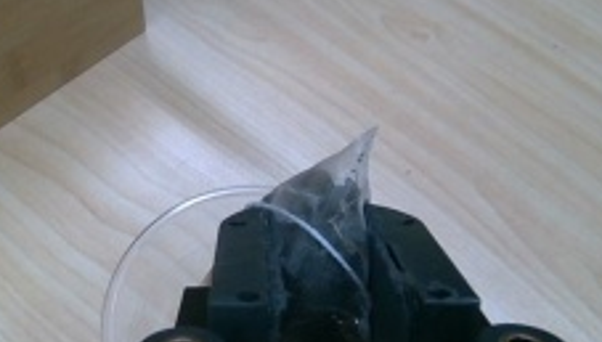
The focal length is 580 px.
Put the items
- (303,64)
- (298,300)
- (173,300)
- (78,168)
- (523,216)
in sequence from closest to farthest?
1. (298,300)
2. (173,300)
3. (78,168)
4. (523,216)
5. (303,64)

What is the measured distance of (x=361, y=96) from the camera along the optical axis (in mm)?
293

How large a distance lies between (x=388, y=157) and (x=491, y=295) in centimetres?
7.7

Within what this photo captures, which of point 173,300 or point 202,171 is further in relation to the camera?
point 202,171

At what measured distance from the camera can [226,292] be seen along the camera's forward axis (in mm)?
76

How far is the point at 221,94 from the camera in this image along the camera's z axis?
28.0 cm

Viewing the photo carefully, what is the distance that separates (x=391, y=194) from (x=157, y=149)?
0.353 feet

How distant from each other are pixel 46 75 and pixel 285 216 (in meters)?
0.195

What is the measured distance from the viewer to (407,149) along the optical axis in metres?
0.280

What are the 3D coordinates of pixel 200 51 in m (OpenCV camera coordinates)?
(-0.051, -0.060, 0.293)

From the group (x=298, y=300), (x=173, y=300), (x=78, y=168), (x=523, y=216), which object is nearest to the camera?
(x=298, y=300)

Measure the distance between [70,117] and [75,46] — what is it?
32 mm

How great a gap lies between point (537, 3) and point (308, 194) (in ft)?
0.973

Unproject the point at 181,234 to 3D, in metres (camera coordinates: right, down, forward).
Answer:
(-0.050, 0.027, 0.238)

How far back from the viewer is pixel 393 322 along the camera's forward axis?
0.081 m

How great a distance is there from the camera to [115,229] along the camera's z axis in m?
0.234

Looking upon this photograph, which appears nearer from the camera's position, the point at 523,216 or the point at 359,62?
the point at 523,216

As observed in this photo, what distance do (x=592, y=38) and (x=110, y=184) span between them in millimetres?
279

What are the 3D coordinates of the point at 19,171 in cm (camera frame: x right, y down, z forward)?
(-12.1, 0.0, 24.1)

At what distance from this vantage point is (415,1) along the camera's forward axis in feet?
1.104

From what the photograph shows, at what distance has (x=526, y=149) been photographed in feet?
0.955

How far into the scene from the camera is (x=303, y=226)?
96 millimetres
